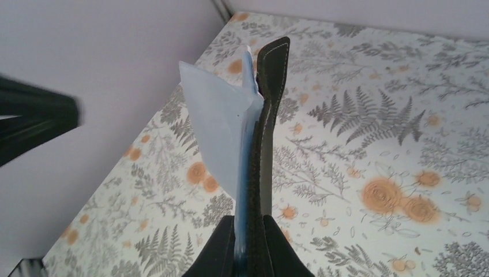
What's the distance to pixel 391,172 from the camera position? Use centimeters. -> about 31.4 cm
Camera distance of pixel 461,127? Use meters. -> about 0.303 m
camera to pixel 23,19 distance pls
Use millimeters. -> about 379 mm
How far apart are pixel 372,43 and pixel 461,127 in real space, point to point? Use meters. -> about 0.190 m
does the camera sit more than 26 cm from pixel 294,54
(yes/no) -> yes
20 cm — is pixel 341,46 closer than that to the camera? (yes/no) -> no
